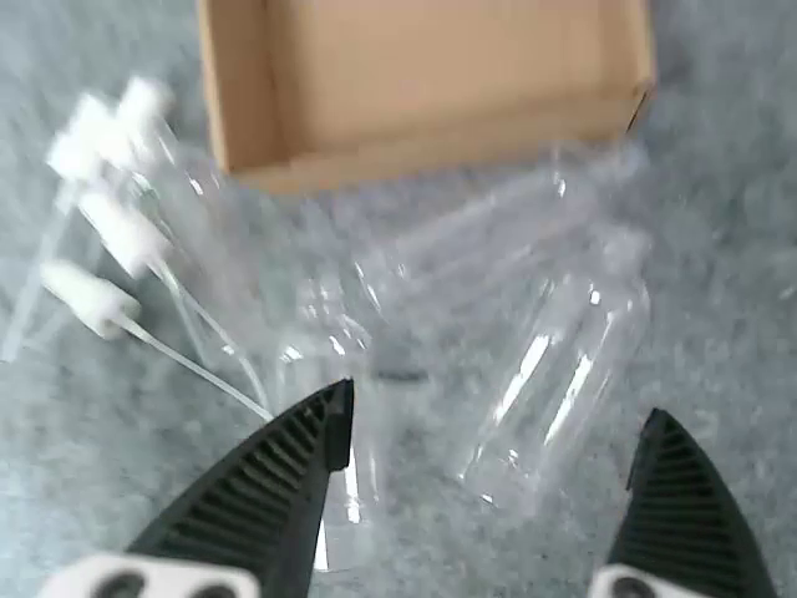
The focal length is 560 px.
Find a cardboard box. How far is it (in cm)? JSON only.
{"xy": [435, 142], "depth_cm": 22.2}
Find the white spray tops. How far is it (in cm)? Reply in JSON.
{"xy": [105, 123], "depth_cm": 28.5}
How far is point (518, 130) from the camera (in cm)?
21.6
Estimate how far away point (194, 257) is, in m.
0.281
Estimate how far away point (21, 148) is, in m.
0.311
